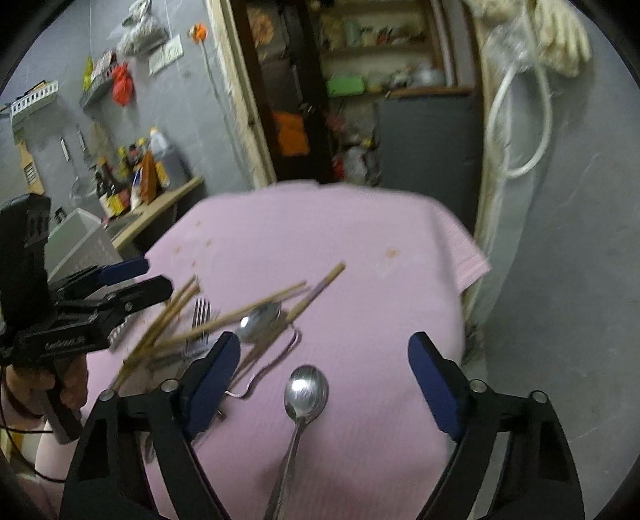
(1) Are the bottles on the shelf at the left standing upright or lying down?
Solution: Standing upright
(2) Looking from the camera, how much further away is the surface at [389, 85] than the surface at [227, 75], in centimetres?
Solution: Something like 47.5 cm.
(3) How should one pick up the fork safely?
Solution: By the handle, avoiding the tines
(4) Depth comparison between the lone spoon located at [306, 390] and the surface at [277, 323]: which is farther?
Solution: The surface at [277, 323], by depth.
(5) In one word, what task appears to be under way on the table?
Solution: Sorting
